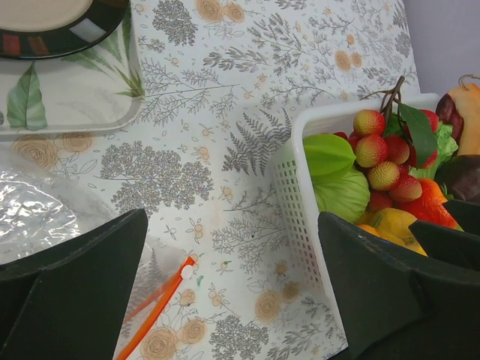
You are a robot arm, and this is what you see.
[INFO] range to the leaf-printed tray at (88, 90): 0.31 metres
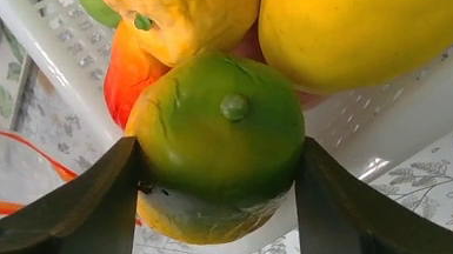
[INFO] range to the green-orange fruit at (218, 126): 0.12 metres
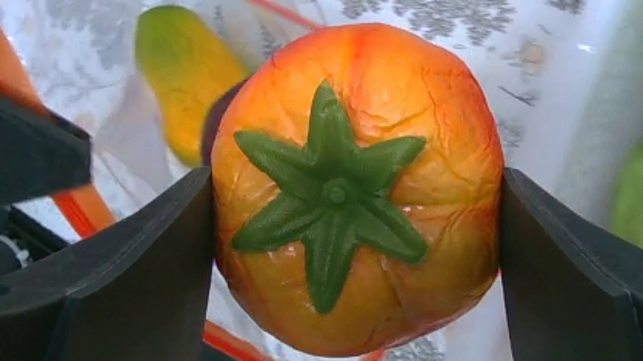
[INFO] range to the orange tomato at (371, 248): 0.12 metres
